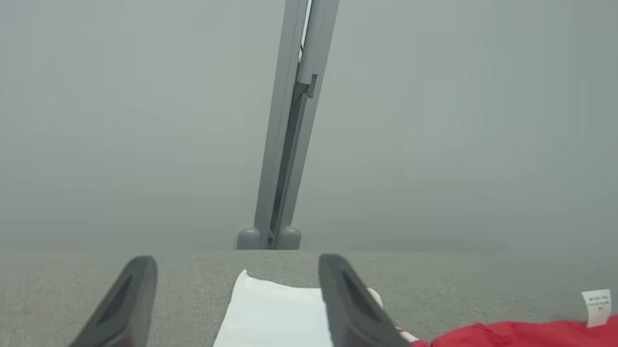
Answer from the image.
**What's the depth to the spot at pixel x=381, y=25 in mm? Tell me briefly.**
About 656mm.

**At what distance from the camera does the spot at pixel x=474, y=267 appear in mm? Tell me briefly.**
Looks like 476mm.

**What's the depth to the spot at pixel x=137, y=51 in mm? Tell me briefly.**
Close to 568mm.

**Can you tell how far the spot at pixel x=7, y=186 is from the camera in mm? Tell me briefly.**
The depth is 580mm.

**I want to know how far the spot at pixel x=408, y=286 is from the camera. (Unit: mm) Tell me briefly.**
Close to 404mm.

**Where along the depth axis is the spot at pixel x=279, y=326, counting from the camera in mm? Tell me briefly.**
300mm from the camera.

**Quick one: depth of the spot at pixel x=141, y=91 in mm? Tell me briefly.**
The spot at pixel x=141, y=91 sits about 588mm away.

